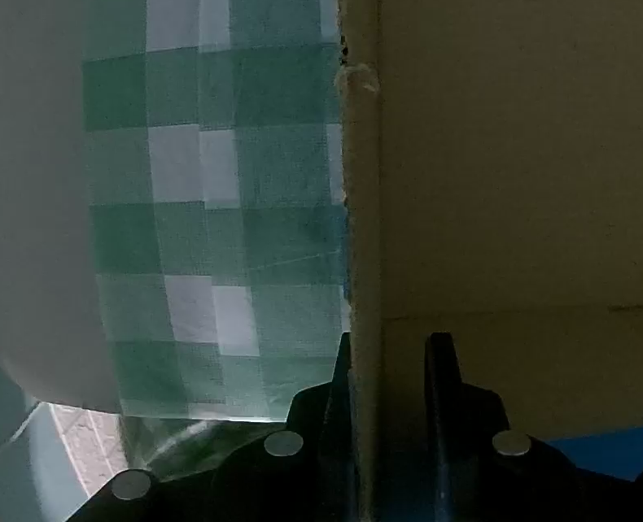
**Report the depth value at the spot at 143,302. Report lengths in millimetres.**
208 mm, roughly.

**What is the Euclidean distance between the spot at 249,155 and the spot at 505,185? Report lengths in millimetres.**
Roughly 99 mm.

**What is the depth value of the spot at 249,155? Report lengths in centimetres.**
Depth: 18.6 cm.

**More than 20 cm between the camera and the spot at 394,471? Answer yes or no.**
No.

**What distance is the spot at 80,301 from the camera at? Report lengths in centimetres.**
Roughly 21.2 cm from the viewpoint.

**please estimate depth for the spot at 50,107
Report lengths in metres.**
Looks like 0.188 m.

